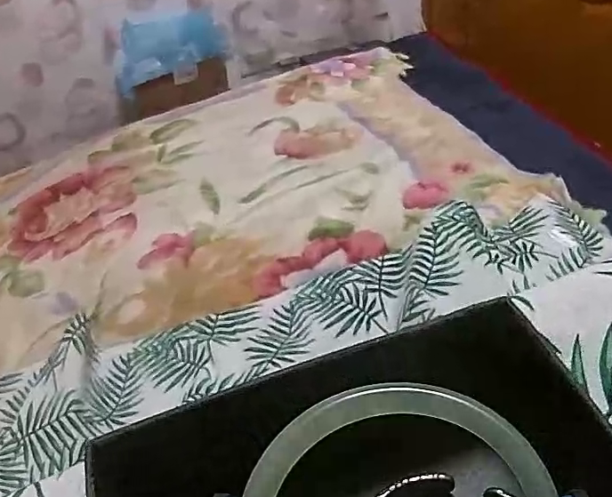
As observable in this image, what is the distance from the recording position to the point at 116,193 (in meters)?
0.984

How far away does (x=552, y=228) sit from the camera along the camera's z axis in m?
0.658

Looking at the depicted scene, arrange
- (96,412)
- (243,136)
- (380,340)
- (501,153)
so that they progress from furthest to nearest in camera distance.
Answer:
(243,136)
(501,153)
(96,412)
(380,340)

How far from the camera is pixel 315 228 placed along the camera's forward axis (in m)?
0.769

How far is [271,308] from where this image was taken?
63.9 centimetres

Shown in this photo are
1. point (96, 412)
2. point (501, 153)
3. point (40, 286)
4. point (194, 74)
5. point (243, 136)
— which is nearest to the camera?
point (96, 412)

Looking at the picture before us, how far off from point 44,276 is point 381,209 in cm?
53.7

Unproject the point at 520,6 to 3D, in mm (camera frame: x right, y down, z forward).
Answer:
(636, -808, 1544)

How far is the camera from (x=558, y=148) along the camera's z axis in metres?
0.872

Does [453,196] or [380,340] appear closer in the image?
[380,340]

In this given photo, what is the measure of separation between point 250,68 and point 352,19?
1.385 ft

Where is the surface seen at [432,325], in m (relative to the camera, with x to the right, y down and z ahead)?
(0.035, 0.021, 0.147)

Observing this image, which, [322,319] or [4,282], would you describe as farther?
[4,282]

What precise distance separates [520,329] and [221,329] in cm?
51.2

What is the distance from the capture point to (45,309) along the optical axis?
0.744m

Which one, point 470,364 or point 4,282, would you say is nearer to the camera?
point 470,364

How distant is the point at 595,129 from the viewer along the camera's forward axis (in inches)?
55.88

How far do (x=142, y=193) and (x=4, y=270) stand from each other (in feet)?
0.932

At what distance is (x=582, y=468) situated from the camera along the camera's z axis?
0.121m

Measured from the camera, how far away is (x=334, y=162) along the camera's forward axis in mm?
923

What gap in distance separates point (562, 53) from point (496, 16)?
323 mm

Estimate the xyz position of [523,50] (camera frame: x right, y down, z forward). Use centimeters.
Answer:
(66.6, -67.5, 160.6)

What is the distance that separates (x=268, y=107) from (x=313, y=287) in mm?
623
